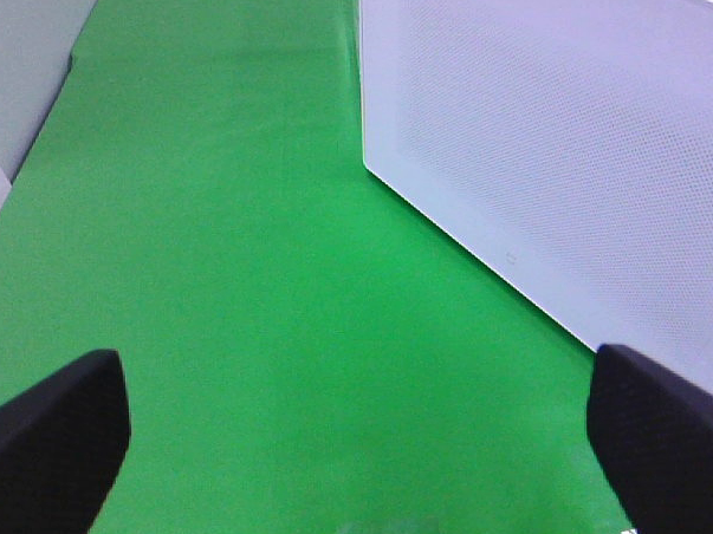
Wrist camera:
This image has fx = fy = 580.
1. Distance of the spot at pixel (255, 5) relative to the spot at pixel (77, 89) in cm?
25.2 cm.
2. Between the spot at pixel (251, 368) and the spot at pixel (318, 63), what's closest to the camera?
The spot at pixel (251, 368).
3. Distance of the spot at pixel (77, 89) from the lens in cm?
64.6 cm.
4. Figure out whether the spot at pixel (255, 5) or the spot at pixel (486, 69) is nearer the camera.
The spot at pixel (486, 69).
